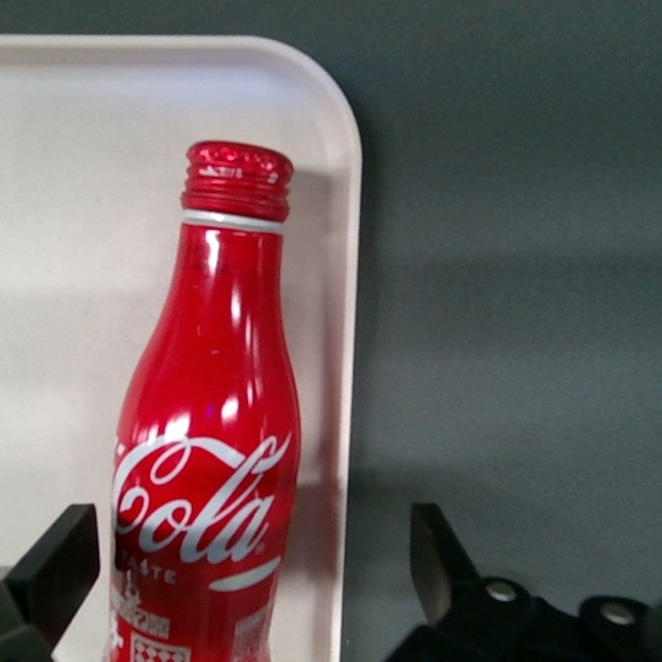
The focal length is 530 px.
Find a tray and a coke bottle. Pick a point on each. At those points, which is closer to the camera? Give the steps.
Tray: pixel (10, 166), depth ≈ 17.0 cm
Coke bottle: pixel (207, 458), depth ≈ 12.9 cm
Comparison: 12.9 < 17.0
Answer: coke bottle
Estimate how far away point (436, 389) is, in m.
0.18
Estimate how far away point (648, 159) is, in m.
0.16
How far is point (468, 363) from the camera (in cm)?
17.7
